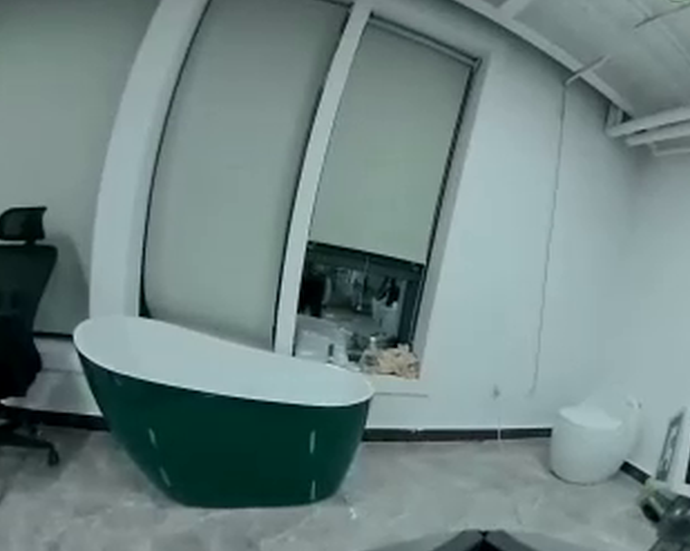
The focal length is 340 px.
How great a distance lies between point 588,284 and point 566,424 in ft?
3.687

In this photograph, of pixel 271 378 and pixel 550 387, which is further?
pixel 550 387

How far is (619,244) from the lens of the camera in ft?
6.853

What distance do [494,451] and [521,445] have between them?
30.0 centimetres

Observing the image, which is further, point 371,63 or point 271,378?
point 371,63

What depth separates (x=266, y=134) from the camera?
1.989 meters

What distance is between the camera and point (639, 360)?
66.62 inches

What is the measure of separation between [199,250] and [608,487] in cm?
285.6

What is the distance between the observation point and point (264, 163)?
1994 mm

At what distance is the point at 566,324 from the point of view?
6.790ft

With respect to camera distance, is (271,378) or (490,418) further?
(490,418)

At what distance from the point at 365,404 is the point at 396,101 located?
5.771ft

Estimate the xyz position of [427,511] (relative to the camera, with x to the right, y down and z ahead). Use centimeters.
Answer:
(31.1, 107.2, 127.6)

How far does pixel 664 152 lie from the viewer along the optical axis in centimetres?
185.6

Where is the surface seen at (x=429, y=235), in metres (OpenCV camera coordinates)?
(0.516, -0.265, 2.148)

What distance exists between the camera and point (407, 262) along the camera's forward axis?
214.4 centimetres

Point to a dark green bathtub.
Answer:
[224, 413]

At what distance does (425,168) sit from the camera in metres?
2.120
